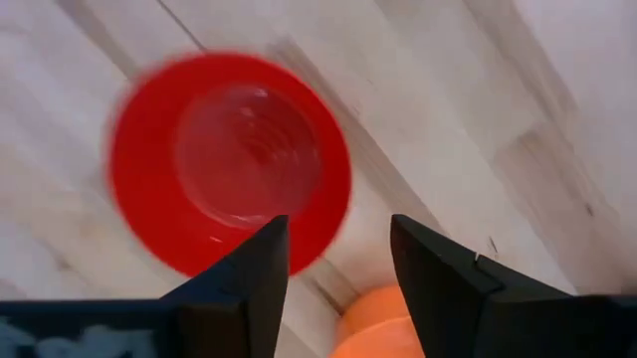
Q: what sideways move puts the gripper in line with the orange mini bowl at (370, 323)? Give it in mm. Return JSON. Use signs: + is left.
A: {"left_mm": -20}
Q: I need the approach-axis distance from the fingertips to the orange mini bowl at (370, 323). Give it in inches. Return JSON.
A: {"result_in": 1.9}
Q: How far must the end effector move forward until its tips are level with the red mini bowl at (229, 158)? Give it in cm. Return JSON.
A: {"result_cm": 9.3}
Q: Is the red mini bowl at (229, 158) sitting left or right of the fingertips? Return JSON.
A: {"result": "left"}
